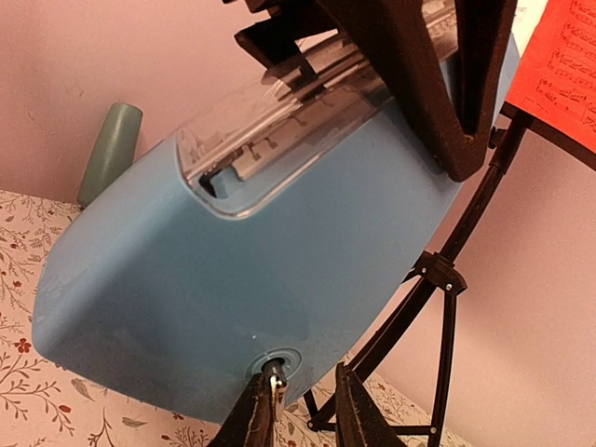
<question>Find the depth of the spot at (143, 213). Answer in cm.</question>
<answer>It's roughly 6.3cm from the lens.</answer>
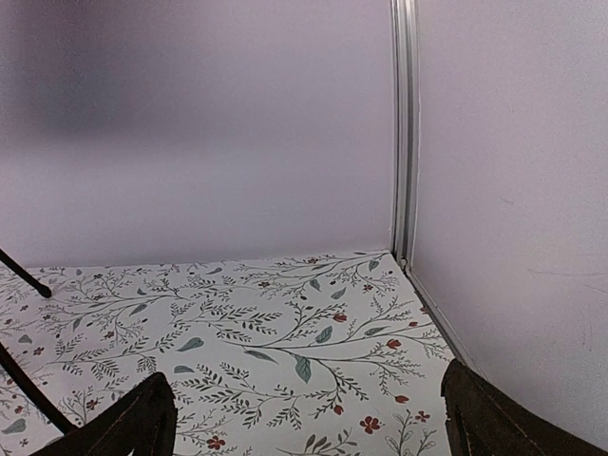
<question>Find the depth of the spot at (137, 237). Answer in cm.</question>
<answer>It's roughly 50.5cm from the lens.</answer>
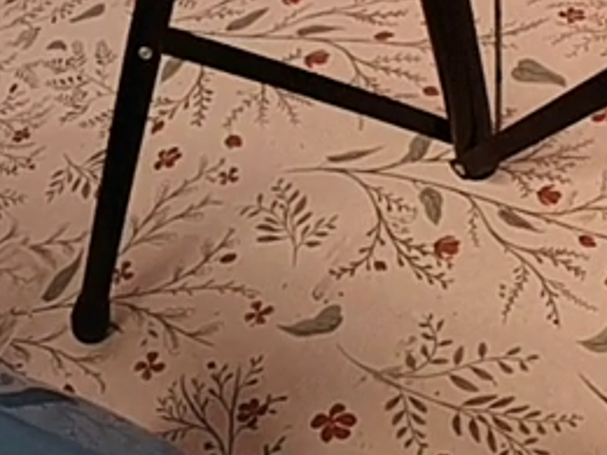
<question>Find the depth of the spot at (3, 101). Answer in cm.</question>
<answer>It's roughly 53.7cm from the lens.</answer>
